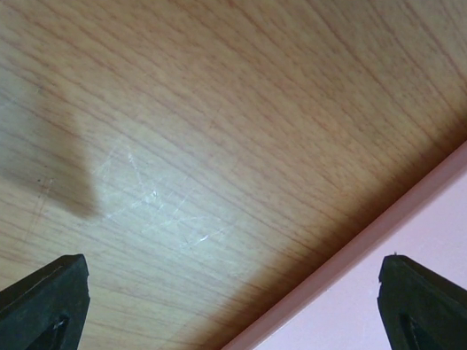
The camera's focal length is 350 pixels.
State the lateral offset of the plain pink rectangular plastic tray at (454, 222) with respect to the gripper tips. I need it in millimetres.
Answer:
95 to the right
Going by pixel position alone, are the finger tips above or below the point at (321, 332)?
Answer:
above
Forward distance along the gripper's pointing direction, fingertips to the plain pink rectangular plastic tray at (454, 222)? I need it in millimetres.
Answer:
50
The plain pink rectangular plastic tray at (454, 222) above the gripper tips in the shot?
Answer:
yes
